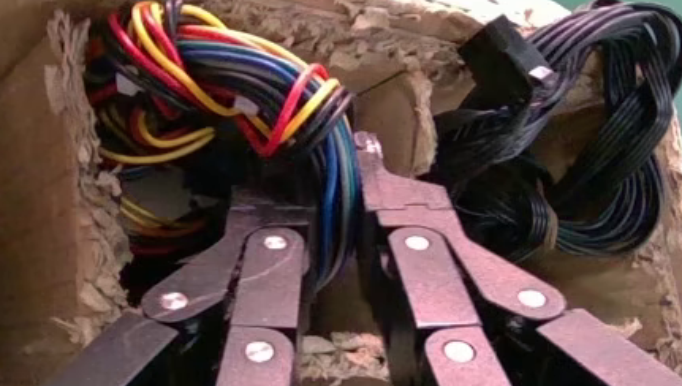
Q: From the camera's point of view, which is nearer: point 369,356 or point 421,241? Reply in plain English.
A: Point 421,241 is closer to the camera.
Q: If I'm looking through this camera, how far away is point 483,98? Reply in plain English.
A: Estimated at 0.183 m.
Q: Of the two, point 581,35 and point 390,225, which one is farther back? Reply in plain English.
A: Point 581,35, it's more distant.
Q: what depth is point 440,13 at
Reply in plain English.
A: Somewhere near 0.178 m.
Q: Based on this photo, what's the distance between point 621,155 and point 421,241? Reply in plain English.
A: Approximately 0.124 m.
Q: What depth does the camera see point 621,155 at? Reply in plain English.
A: Close to 0.217 m.
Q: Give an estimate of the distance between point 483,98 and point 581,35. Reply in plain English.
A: I get 0.035 m.
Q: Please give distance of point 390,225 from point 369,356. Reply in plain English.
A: I get 0.058 m.
